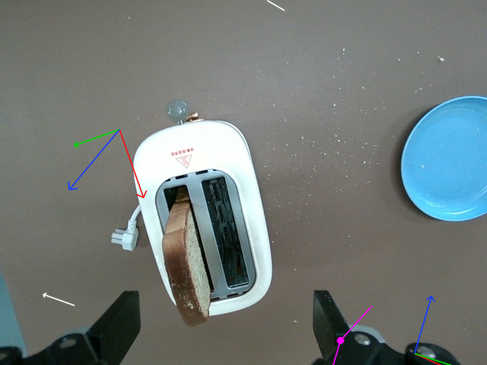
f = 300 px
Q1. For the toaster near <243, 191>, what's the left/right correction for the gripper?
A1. right: 8 millimetres

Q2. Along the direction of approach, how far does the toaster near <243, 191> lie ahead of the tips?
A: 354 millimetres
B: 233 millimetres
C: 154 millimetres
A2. C

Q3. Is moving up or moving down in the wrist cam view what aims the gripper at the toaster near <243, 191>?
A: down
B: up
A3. B

